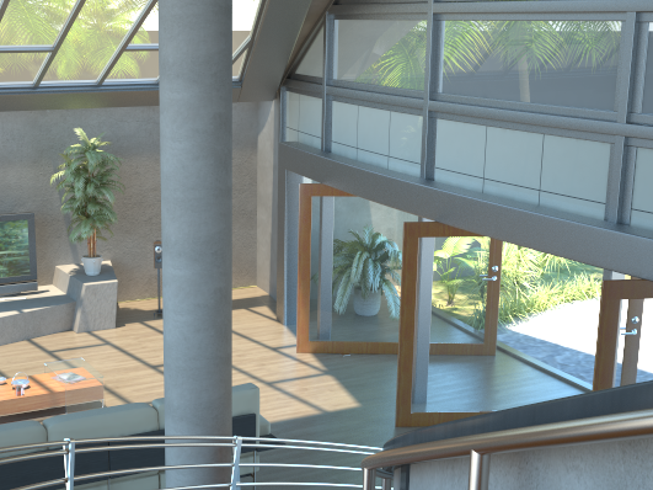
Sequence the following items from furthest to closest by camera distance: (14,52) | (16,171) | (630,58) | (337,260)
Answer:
(16,171) > (337,260) > (14,52) > (630,58)

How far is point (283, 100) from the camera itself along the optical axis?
14327 mm

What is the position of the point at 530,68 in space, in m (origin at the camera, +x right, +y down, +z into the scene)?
(1.66, -1.44, 9.21)

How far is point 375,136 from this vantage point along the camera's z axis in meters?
11.6

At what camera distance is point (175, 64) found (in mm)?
5521

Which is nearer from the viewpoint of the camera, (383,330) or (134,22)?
(134,22)

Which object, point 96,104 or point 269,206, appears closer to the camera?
point 96,104

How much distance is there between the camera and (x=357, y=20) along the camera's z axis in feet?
38.9

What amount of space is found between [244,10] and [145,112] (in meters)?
3.04

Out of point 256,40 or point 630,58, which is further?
point 256,40

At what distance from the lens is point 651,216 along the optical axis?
8.21m

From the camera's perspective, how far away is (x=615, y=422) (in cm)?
167

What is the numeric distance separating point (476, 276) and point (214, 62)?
5214mm

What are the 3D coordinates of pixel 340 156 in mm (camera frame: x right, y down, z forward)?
(141, -968, 12188)

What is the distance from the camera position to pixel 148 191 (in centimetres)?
1465

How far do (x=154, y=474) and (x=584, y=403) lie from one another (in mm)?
6815

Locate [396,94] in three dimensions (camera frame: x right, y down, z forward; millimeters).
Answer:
(688, -1498, 11097)

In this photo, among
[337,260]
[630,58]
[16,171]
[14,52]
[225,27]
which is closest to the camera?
[225,27]

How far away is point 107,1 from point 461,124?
3.76 m

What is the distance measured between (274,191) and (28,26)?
4.72 meters

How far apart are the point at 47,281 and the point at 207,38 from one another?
30.4 feet

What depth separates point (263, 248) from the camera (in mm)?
15451

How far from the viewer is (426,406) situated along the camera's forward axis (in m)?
10.4
